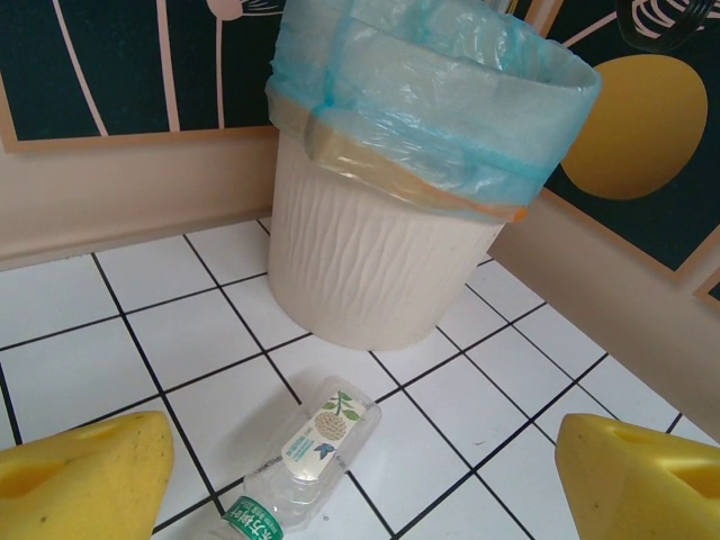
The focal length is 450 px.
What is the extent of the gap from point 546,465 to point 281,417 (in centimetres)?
25.6

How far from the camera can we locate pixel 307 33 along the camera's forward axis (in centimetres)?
30.6

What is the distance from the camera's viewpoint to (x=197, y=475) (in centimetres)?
33.7

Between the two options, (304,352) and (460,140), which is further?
(304,352)

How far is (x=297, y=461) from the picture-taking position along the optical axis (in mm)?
305

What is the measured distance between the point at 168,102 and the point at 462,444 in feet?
1.501

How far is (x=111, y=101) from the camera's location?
1.420 feet

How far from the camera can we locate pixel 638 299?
1.951ft

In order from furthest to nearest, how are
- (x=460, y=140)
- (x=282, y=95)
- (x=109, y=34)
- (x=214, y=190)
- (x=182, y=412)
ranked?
1. (x=214, y=190)
2. (x=109, y=34)
3. (x=182, y=412)
4. (x=282, y=95)
5. (x=460, y=140)

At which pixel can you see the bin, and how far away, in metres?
[383,259], 0.375 metres

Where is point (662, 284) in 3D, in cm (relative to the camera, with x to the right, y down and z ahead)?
(39.3, 1.5, 56.9)

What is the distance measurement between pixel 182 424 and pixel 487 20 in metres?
0.472

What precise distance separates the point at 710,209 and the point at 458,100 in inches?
16.79

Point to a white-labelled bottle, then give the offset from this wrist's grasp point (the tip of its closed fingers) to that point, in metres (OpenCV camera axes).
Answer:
(304,456), offset (-0.039, 0.093, 0.214)

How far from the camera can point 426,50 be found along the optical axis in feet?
0.866

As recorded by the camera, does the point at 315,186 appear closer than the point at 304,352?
Yes

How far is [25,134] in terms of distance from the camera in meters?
0.406

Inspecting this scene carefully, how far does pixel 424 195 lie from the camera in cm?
31.2

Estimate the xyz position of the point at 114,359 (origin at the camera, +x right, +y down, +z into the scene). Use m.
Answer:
(-0.215, 0.077, 0.390)
